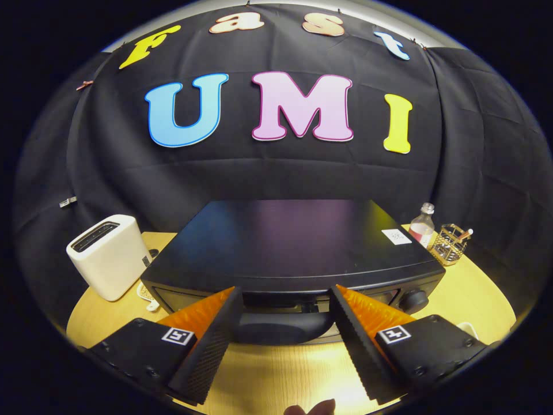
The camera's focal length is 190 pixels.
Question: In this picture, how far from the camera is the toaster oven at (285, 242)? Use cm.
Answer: 21 cm

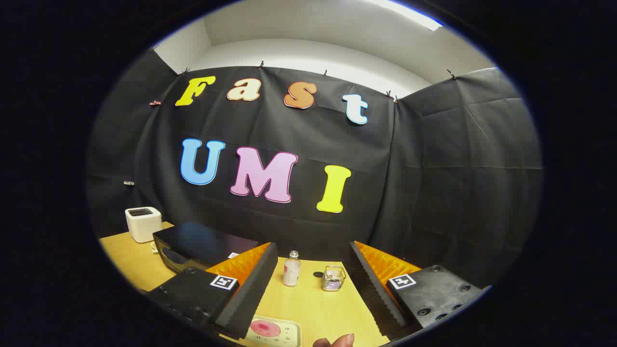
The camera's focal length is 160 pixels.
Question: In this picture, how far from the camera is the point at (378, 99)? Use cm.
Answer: 95 cm

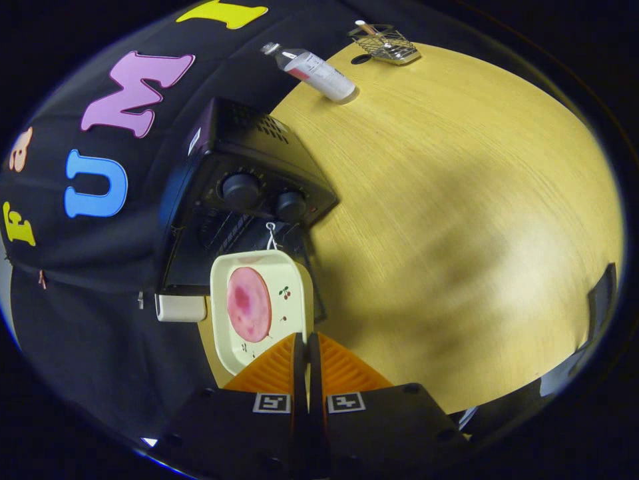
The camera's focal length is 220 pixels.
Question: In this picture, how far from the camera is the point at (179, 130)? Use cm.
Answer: 52 cm

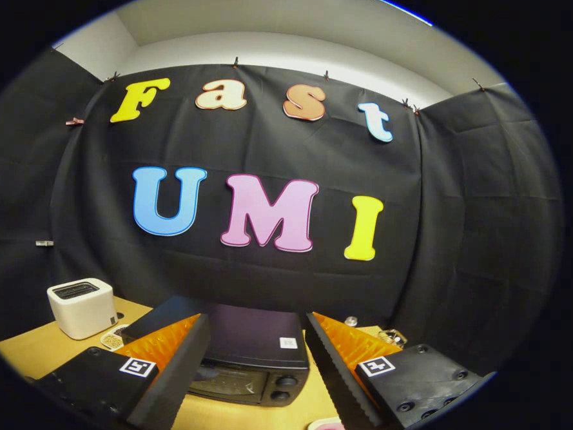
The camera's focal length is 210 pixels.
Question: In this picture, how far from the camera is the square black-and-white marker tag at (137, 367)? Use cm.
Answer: 5 cm

